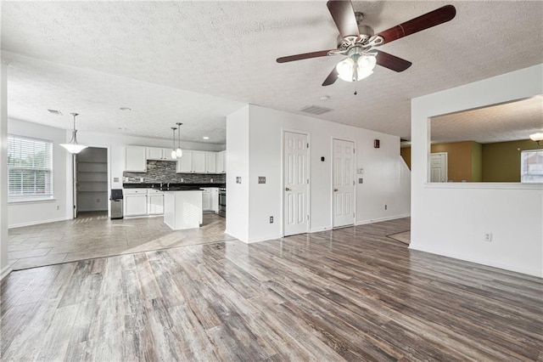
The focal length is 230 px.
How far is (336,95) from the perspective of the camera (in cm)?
386

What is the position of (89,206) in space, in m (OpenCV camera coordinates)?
(-6.78, 0.93, 8.68)

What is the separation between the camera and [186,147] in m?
8.55

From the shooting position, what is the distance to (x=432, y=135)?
24.2 ft

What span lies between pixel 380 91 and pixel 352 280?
2.86 metres

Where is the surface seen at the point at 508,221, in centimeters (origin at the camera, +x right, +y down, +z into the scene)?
(314, 53, 309)

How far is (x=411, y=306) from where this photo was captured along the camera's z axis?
213 cm

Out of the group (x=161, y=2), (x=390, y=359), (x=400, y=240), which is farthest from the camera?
(x=400, y=240)

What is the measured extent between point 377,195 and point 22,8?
7074mm

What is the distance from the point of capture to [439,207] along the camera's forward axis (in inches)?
147

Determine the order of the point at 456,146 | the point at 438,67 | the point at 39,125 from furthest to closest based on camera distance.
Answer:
the point at 456,146
the point at 39,125
the point at 438,67

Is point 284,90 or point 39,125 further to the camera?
point 39,125

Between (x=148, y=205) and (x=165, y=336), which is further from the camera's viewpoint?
(x=148, y=205)

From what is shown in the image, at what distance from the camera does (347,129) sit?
19.2ft

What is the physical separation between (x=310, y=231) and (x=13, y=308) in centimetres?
436

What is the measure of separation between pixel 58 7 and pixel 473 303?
14.6 ft

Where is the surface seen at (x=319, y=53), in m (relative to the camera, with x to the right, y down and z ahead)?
(0.41, -1.10, 2.01)

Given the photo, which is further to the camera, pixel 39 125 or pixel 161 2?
pixel 39 125

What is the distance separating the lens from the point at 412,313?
202 centimetres

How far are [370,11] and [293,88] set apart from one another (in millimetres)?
1691

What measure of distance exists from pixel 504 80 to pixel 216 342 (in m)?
4.54

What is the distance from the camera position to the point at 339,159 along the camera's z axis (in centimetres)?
570

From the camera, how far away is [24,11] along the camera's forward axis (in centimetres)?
195
